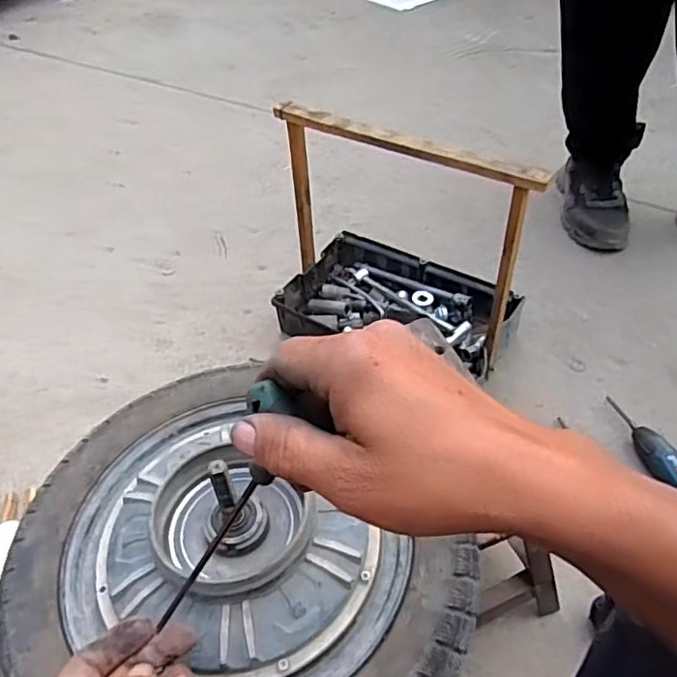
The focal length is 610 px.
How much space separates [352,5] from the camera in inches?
72.47

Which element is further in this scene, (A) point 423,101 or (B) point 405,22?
(B) point 405,22

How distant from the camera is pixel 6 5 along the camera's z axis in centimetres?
201.6

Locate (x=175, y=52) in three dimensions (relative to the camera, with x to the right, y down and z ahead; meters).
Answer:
(-0.471, -0.826, 1.759)

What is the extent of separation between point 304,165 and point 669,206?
72.6 centimetres

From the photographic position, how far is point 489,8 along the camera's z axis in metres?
1.80

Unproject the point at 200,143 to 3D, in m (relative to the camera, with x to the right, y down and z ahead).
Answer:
(-0.326, -0.462, 1.445)

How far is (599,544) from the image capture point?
0.23m

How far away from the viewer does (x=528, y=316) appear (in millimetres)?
1022

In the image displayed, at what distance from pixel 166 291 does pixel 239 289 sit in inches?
5.24

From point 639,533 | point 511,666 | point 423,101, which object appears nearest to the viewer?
point 639,533

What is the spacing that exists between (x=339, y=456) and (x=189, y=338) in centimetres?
83.0

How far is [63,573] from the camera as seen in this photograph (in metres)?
0.46

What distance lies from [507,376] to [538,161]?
1.891 feet

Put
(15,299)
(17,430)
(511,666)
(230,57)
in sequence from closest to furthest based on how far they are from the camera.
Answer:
(511,666) < (17,430) < (15,299) < (230,57)

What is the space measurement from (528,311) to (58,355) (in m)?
0.79

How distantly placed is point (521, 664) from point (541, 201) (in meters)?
0.81

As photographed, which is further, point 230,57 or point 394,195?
point 230,57

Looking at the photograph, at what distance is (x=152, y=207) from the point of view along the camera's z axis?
4.228 feet

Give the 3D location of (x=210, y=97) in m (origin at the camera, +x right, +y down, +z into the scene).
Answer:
(-0.338, -0.637, 1.608)

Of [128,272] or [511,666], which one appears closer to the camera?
[511,666]

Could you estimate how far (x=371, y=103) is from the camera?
5.009 feet

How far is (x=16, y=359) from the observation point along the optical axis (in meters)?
1.01
